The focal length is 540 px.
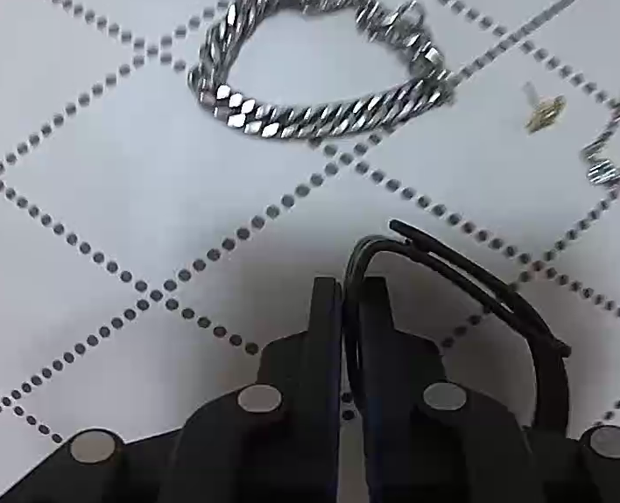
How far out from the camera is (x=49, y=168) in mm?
142

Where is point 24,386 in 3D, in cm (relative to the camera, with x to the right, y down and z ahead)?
(-8.6, 4.4, 14.4)

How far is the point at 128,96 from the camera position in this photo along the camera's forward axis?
14.2 cm

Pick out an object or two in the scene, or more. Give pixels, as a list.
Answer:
- heavy silver chain bracelet [323,66]
- thin black band [481,284]

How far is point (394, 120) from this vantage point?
0.470 feet

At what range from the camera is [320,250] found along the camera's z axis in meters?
0.145

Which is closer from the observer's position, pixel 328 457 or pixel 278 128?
pixel 328 457

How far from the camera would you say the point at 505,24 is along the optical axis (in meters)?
0.144

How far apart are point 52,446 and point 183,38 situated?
0.129 m

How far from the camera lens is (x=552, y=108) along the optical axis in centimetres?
14.6

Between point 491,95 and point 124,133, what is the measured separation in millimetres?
106

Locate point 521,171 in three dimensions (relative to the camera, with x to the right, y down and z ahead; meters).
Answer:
(0.061, -0.022, 0.146)

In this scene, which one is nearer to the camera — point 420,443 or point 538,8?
point 420,443

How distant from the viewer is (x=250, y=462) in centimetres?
7.7

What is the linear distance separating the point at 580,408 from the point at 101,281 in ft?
0.482

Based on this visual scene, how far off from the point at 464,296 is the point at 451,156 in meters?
0.040

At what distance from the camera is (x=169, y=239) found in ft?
0.471
